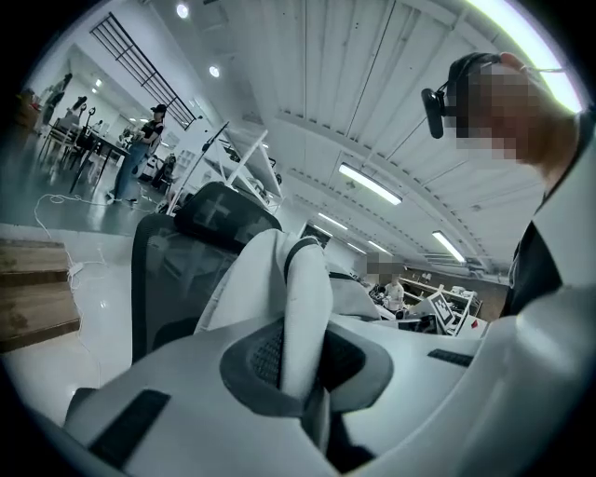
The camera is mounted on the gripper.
From the viewpoint of this photo, the spot at [268, 170] is 1.94 m away.
The spot at [363, 137] lies at roughly 1.70 m from the camera.
Of the spot at [244, 222] and the spot at [320, 114], the camera is closer to the spot at [244, 222].
Between the spot at [273, 129] and the spot at [302, 210], the lens is nearest to the spot at [273, 129].
The spot at [405, 161] lies at roughly 1.64 m from the camera.
